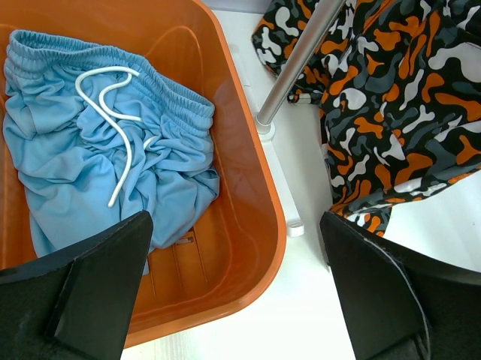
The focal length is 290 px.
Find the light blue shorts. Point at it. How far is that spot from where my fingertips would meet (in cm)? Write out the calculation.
Where the fingertips would meet: at (237, 220), depth: about 14.9 cm
Light blue shorts: at (90, 164), depth: about 35.5 cm
Forward = object depth - fingertip depth = 35.5 - 14.9 = 20.6 cm
Right of the fingertips: about -18.2 cm
Down from the fingertips: about -4.1 cm
Straight-line distance = sqrt(forward^2 + right^2 + down^2) = sqrt(20.6^2 + (-18.2)^2 + (-4.1)^2) = 27.8 cm
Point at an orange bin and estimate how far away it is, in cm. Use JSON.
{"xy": [256, 187], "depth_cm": 30.3}
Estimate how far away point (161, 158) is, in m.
0.362
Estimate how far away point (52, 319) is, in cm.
7.0
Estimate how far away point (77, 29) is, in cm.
36.8
